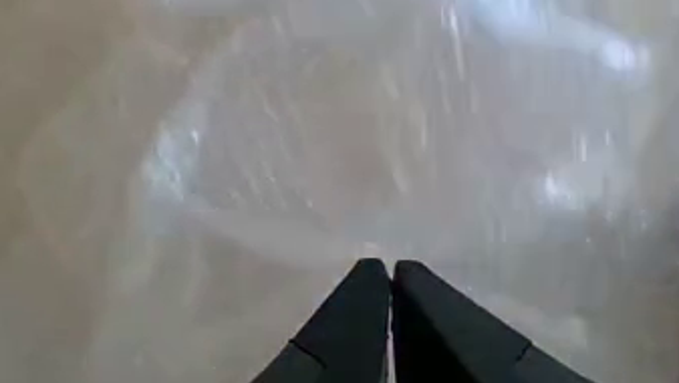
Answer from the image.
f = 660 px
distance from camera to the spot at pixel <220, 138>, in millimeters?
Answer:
About 268 millimeters
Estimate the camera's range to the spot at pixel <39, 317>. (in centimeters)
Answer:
About 23.1 centimeters
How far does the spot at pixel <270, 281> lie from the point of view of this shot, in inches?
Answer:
About 9.6 inches
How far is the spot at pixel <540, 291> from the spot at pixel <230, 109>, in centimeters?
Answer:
About 14.5 centimeters
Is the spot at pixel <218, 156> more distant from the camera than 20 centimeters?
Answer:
Yes
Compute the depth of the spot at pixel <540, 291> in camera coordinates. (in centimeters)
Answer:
About 25.2 centimeters
